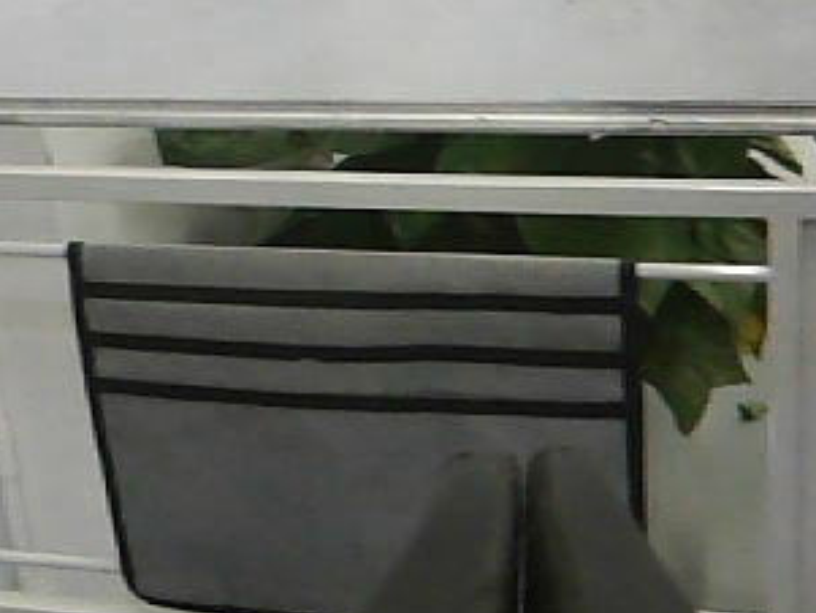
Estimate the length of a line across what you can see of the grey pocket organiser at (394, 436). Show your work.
Actual size ~ 40.4 cm
Opposite edges: (96, 433), (636, 440)
Apparent size = sqrt((636 - 96)**2 + (440 - 433)**2) = 540 px
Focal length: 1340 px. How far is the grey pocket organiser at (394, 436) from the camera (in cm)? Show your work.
Distance = focal length * actual size / apparent size = 1340 * 40.4 / 540 = 100.3 cm
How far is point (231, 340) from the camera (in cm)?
94.9
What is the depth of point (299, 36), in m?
0.867
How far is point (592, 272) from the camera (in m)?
0.873
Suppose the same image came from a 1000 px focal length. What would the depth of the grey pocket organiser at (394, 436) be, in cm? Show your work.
Distance = focal length * actual size / apparent size = 1000 * 40.4 / 540 = 74.8 cm
